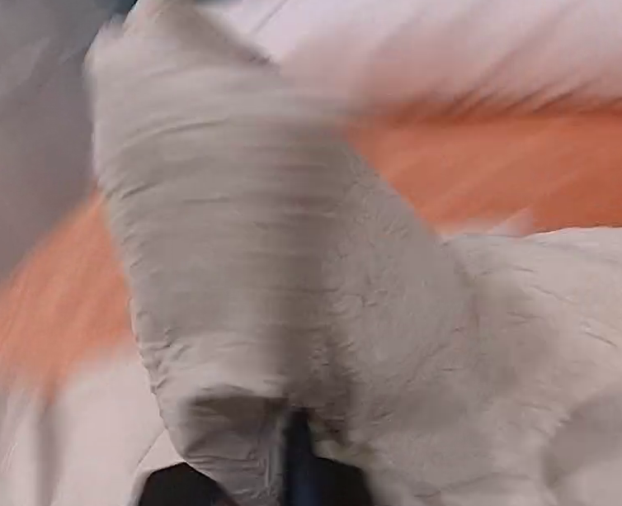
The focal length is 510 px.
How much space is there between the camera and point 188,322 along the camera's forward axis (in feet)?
0.31

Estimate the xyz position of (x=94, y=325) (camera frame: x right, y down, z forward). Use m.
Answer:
(-0.229, 0.075, 0.501)

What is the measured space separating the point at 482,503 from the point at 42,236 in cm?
152.5

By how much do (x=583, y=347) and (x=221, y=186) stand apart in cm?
23.6

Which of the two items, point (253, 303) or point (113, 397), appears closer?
point (253, 303)

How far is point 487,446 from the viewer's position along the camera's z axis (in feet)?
0.71

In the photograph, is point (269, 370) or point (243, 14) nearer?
point (269, 370)

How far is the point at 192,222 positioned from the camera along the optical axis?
0.307ft

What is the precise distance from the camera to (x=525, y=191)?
0.46 metres

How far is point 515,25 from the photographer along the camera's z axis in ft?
1.70

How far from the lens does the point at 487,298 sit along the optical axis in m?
0.29

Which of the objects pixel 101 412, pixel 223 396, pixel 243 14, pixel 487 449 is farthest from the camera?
pixel 243 14

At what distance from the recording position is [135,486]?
0.28 metres

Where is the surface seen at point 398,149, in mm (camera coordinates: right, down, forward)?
(108, -127, 612)

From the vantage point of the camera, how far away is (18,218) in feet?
4.36

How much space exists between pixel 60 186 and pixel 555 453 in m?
1.62

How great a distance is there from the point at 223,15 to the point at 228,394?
0.76m

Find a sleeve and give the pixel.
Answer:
(248,255)
